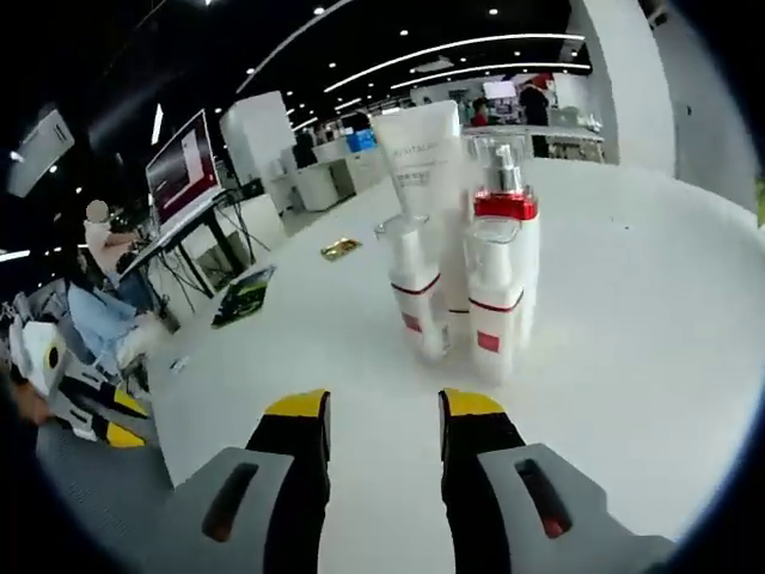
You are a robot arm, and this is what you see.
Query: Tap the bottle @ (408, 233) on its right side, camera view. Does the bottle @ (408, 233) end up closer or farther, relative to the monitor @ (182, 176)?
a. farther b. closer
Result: b.
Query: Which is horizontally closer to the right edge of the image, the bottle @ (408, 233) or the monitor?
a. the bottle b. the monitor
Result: a.
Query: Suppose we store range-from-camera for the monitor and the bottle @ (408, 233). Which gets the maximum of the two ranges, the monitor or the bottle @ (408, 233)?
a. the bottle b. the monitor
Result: b.
